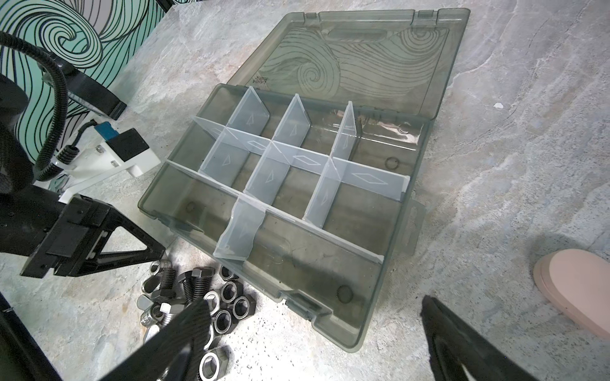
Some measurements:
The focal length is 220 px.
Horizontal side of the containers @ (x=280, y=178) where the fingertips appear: right
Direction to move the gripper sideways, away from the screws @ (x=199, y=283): right.
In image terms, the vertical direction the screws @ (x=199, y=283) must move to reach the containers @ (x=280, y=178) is up.
